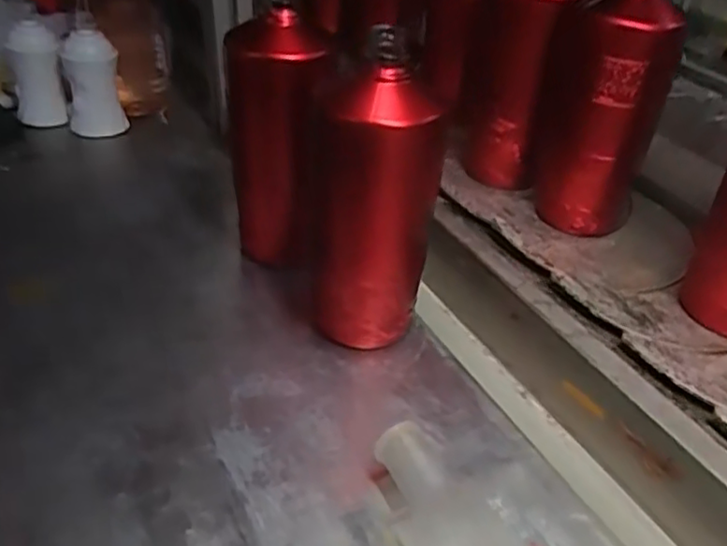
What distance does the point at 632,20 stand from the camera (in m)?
0.517

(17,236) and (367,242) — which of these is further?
(17,236)

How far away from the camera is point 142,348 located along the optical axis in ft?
1.526

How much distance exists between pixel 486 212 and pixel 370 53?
243 mm

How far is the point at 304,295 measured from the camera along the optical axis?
1.668 feet

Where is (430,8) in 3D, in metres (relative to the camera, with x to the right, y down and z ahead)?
(0.074, -0.290, 0.726)

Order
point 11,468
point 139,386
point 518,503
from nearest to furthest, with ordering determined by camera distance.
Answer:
1. point 518,503
2. point 11,468
3. point 139,386

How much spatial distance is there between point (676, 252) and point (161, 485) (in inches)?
17.83

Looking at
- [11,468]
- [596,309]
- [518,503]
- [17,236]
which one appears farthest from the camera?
[17,236]

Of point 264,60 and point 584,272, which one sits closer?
point 264,60

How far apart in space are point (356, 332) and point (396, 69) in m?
0.186

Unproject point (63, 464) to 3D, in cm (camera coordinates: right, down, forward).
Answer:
(-17.8, 11.3, 39.0)

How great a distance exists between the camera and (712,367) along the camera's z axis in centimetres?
45.5

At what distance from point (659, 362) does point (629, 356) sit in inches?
0.78

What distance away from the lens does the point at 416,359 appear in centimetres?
48.7

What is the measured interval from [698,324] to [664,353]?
55mm

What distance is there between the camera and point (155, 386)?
444 millimetres

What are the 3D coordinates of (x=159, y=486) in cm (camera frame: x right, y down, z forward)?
(-12.0, 12.5, 38.5)

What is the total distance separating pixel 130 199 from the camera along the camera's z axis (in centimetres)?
64.0

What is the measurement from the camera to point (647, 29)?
510mm

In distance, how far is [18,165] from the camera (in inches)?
26.92

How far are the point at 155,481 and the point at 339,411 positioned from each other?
0.124 metres
